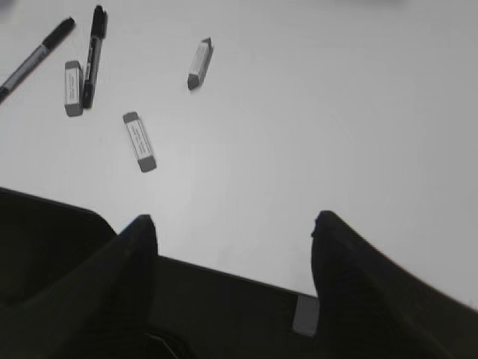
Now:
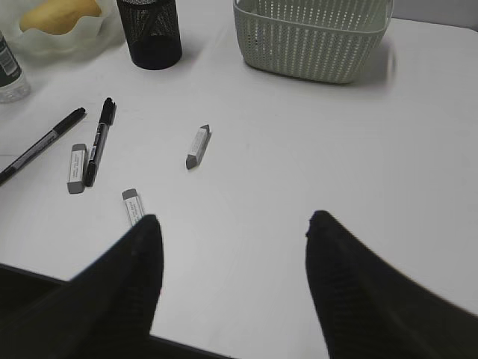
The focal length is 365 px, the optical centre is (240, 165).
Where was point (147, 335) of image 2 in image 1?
on the gripper
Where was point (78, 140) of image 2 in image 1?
[70, 56]
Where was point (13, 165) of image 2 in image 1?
[5, 86]
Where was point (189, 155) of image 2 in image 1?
[190, 75]
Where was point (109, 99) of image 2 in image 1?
[99, 7]
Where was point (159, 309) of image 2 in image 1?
[168, 231]
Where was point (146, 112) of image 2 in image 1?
[140, 23]
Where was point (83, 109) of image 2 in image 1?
[71, 20]
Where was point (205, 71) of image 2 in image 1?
out of view
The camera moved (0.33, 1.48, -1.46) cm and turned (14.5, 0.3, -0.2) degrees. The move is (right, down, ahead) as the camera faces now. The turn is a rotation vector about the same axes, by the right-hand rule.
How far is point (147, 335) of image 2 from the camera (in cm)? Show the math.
In image 1: it moves with the camera, so can't triangulate
Estimated depth ≈ 10.5 cm
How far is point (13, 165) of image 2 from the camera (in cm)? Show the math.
In image 1: (5, 86)
Lens distortion: small
Corrected for the turn = (5, 86) rotated by (-14.5, -0.3, 0.2) degrees = (8, 179)
Parallax in y = 179 - 165 = 14 px
Pixels from centre = 179 - 165 = 14 px
Depth = (focal length × move down - pixels from centre × move ahead) / parallax = (365 × 1.48 - 14 × (-1.46)) / 14 = (540.2 - (-20.44)) / 14 = 560.64 / 14 = 40.0 cm
